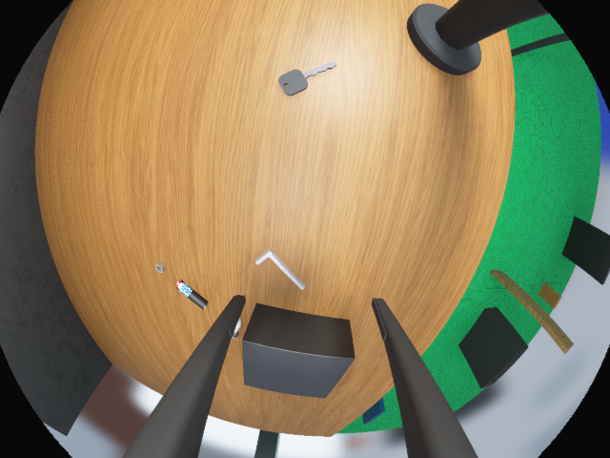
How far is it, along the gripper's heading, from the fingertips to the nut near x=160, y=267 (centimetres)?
9.1
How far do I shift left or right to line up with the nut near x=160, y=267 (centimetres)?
left: 20.5
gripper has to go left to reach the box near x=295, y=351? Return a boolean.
True
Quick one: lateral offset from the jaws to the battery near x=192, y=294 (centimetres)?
left: 15.6
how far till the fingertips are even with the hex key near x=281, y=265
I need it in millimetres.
87
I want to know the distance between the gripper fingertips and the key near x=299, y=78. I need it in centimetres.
18.2
